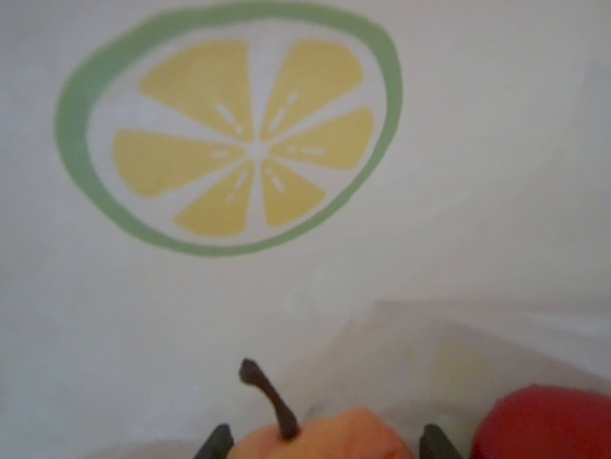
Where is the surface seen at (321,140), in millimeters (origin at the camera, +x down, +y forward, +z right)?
(-38, 161, 8)

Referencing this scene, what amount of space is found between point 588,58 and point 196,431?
199 millimetres

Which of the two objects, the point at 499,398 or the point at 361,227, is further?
the point at 361,227

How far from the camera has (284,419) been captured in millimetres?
82

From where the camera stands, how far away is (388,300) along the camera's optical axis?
0.12m

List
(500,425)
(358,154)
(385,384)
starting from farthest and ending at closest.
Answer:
1. (358,154)
2. (385,384)
3. (500,425)

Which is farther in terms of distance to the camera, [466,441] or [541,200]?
[541,200]

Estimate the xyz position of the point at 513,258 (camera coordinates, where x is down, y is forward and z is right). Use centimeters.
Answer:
(0.9, 10.9, 6.8)

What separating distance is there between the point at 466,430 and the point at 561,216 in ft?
0.23

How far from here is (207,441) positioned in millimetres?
81

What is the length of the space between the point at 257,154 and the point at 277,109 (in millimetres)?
21

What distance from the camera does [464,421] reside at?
9.3 cm

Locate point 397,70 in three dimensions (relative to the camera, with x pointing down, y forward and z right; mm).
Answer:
(-68, 160, 43)

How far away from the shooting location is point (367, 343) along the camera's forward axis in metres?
0.12

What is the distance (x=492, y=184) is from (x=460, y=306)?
4.7 centimetres

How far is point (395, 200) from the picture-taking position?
140mm

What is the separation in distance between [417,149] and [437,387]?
8.9 centimetres

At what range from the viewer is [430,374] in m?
0.10

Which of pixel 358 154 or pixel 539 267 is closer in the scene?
pixel 539 267

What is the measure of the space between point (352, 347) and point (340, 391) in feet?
0.04

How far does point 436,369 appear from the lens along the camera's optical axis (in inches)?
4.01

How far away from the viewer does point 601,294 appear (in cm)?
9.4

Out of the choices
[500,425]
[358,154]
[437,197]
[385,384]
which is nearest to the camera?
[500,425]
